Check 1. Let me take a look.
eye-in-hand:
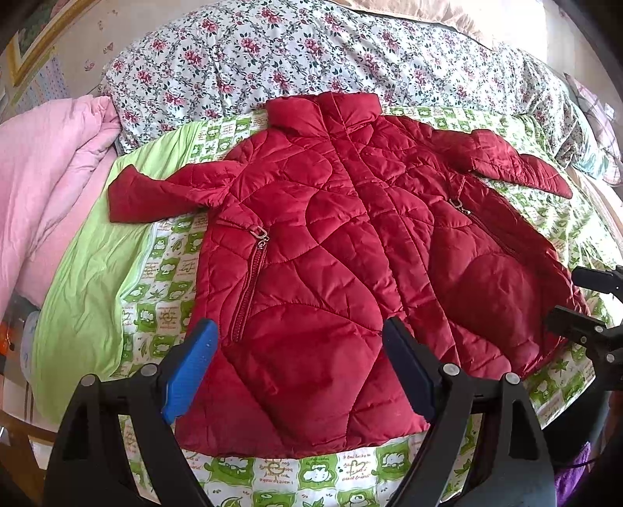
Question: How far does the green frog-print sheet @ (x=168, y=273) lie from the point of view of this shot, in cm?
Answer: Approximately 32.4cm.

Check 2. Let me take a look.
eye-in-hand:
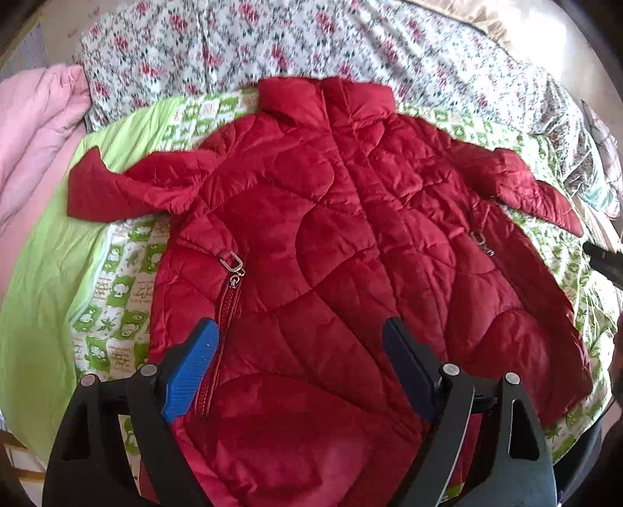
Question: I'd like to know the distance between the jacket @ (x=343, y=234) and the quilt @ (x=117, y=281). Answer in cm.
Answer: Approximately 28.0cm.

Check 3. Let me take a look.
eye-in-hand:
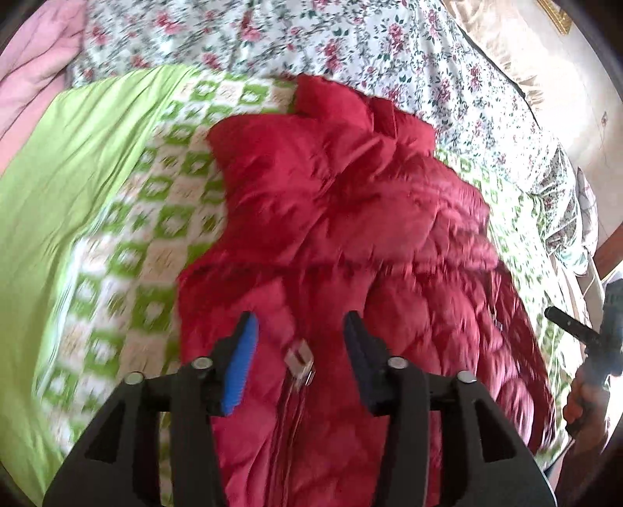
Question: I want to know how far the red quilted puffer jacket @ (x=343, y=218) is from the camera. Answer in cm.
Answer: Approximately 22.0cm.

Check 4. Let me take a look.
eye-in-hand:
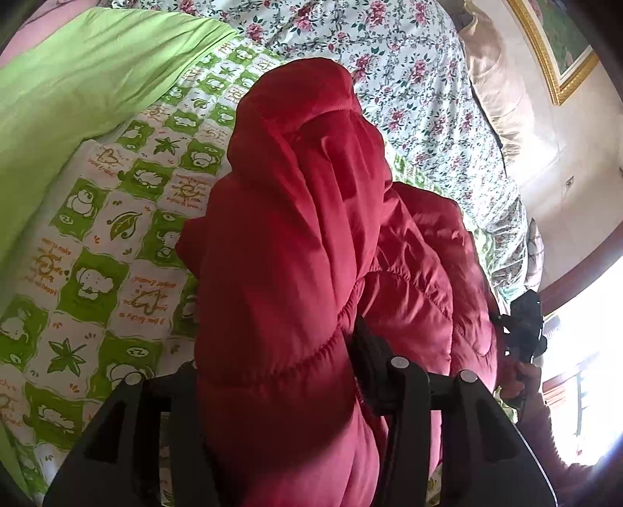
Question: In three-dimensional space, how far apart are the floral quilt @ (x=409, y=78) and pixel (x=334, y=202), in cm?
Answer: Approximately 45.0cm.

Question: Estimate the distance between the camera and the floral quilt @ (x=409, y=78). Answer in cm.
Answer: Approximately 34.0cm.

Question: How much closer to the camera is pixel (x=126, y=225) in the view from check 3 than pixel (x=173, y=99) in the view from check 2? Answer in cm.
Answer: 17.7cm.

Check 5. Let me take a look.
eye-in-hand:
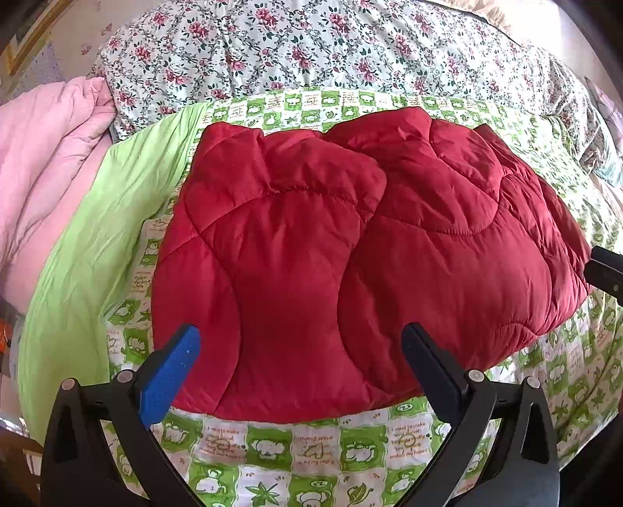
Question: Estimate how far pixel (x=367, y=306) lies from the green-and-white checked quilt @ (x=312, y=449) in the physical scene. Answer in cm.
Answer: Approximately 13.6cm.

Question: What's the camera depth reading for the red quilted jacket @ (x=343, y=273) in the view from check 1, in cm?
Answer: Approximately 26.0cm.

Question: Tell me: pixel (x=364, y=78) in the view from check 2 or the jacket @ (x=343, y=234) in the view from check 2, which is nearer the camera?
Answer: The jacket @ (x=343, y=234) in the view from check 2.

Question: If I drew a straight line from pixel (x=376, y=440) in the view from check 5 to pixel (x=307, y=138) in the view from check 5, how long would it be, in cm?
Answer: Approximately 31.2cm.

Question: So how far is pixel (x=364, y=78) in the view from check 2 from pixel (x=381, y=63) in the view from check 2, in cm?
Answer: Approximately 5.7cm.

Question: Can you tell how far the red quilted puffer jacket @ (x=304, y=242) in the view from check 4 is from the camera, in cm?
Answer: Approximately 8.2cm.

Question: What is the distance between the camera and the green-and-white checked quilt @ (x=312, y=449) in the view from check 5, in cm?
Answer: Approximately 15.4cm.

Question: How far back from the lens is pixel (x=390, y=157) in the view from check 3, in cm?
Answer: Approximately 25.3cm.

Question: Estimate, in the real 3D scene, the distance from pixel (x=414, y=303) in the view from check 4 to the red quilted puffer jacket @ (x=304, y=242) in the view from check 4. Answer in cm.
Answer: Approximately 9.8cm.

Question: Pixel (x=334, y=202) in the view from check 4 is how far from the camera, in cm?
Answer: Approximately 9.6cm.

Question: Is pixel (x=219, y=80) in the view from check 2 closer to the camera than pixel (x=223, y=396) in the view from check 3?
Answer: No.

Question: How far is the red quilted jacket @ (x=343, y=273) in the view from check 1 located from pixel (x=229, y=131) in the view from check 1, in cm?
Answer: Approximately 47.2cm.

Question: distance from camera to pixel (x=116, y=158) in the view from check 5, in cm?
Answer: Approximately 44.0cm.

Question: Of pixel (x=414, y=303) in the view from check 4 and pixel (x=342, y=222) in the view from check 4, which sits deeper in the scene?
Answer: Pixel (x=414, y=303) in the view from check 4.

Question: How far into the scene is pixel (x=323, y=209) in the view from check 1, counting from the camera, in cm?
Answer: Approximately 32.5cm.

